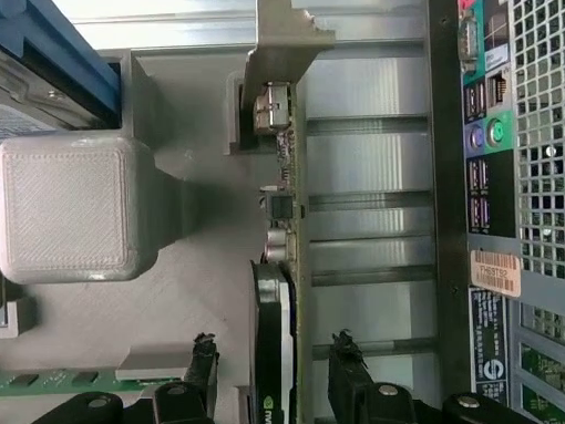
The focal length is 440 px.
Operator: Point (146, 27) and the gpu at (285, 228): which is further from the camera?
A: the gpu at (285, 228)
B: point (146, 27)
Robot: B
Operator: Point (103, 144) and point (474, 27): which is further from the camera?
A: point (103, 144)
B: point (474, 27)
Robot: B
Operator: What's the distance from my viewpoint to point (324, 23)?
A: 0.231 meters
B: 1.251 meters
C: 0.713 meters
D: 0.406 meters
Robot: A
